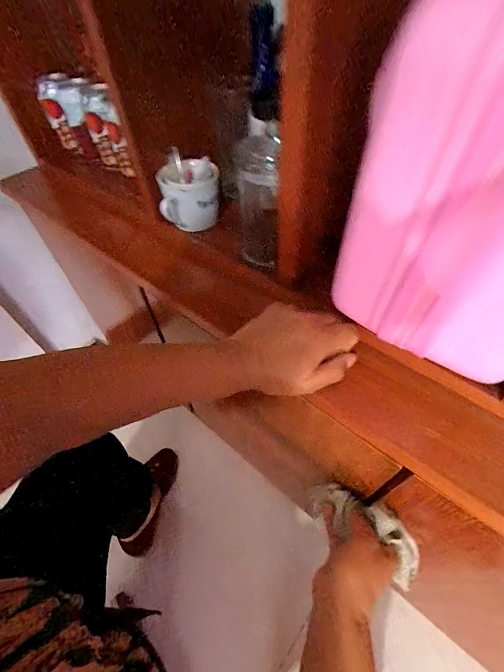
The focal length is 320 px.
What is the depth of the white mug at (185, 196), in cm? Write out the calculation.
Edges: (189, 158), (189, 232)
Real span ≈ 10.0 cm
Apparent span = 232 − 158 = 74 px
Distance = focal length × real span / apparent span = 320 × 10.0 / 74 = 43.2 cm
